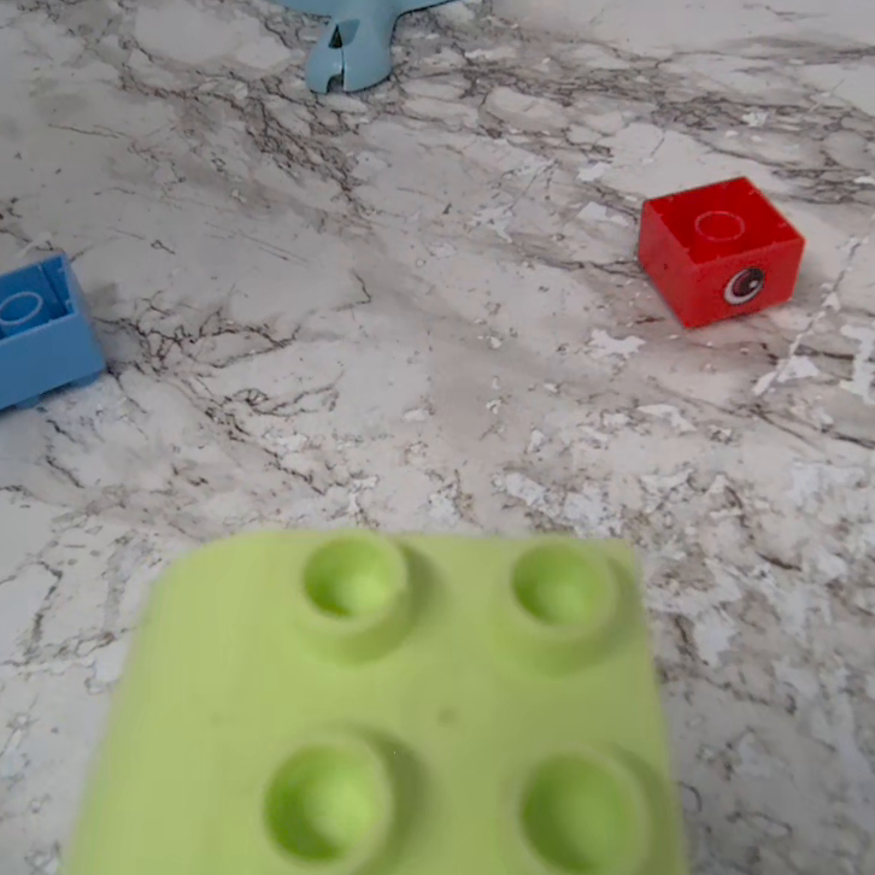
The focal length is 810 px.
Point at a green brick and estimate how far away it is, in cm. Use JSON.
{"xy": [288, 847], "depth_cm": 5.8}
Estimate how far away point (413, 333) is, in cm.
23.8
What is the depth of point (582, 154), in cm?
29.1
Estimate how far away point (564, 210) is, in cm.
27.0
